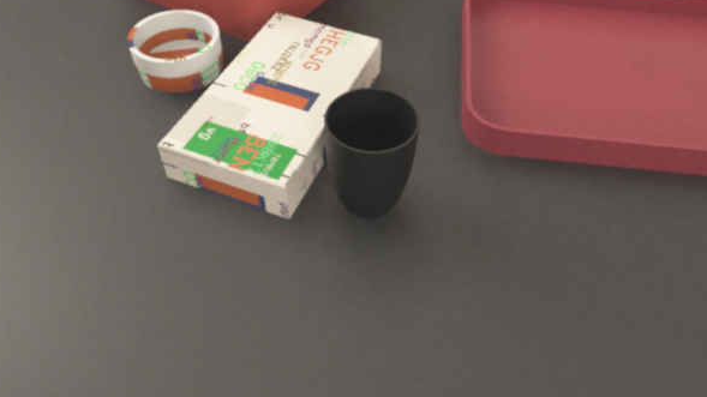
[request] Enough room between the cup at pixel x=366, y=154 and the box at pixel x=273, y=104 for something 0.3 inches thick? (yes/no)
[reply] yes
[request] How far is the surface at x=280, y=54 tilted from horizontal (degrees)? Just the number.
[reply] 0
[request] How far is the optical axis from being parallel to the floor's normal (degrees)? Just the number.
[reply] 39
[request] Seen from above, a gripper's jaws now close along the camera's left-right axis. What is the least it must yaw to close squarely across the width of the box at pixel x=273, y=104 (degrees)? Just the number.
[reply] 22
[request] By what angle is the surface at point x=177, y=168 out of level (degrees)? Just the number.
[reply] 90
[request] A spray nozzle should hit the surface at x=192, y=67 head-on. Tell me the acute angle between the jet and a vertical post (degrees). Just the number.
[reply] 89
